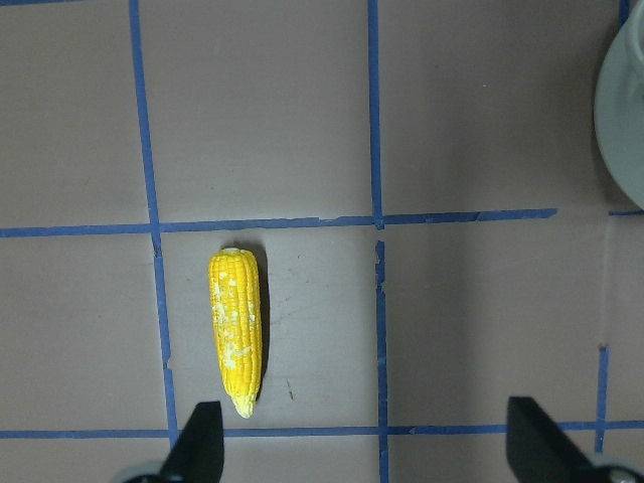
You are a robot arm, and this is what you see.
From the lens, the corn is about 45 cm away.
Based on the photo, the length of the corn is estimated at 18 cm.
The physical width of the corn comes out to 5 cm.
